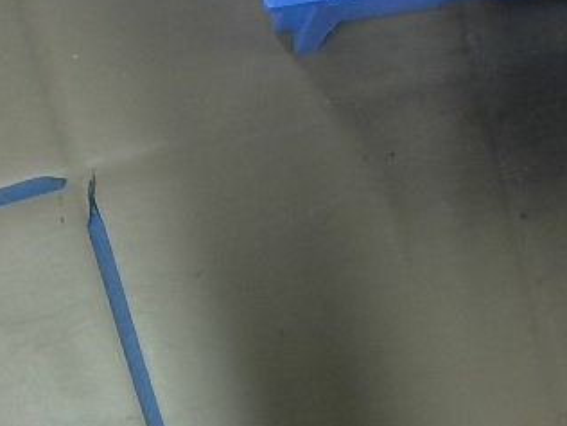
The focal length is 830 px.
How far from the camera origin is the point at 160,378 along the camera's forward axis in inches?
19.32

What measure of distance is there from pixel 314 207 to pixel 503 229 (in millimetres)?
114

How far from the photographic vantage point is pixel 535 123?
0.498 metres

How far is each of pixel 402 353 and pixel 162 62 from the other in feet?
0.732

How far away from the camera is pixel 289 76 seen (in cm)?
49.1

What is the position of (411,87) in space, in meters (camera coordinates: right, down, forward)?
(0.076, -0.074, 0.494)

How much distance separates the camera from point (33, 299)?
1.597ft

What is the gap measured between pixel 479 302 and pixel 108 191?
23.1 centimetres

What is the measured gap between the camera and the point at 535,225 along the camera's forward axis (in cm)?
49.9

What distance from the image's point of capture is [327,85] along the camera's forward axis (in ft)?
1.615

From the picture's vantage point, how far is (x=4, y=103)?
0.484 m

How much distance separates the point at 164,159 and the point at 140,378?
0.131m

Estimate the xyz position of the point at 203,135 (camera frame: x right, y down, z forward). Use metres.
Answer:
(-0.047, -0.045, 0.490)

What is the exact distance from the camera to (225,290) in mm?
492

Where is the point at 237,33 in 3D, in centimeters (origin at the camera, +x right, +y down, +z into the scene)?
(-2.6, -10.4, 49.0)

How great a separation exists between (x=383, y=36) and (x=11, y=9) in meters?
0.214

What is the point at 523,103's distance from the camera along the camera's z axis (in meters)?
0.497

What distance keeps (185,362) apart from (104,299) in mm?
60
